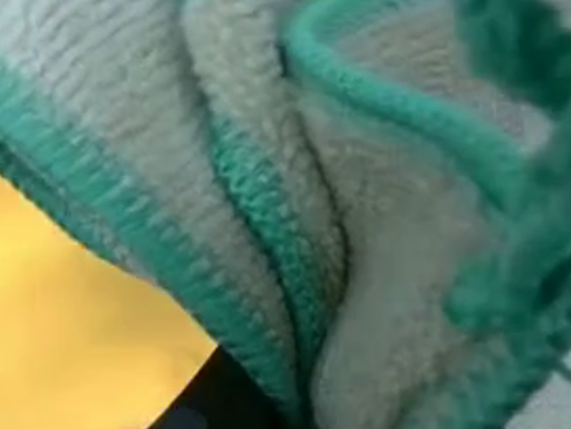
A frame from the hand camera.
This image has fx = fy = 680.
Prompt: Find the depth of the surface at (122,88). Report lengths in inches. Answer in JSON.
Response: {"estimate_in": 3.3}

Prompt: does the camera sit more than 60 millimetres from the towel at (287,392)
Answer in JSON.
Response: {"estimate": true}

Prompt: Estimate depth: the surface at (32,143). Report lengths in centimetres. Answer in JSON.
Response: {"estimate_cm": 7.9}

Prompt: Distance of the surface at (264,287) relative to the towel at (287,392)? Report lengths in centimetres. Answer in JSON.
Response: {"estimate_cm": 1.5}

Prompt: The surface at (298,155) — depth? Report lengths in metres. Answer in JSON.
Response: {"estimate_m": 0.095}

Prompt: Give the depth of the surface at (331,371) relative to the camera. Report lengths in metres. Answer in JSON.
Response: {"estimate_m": 0.084}

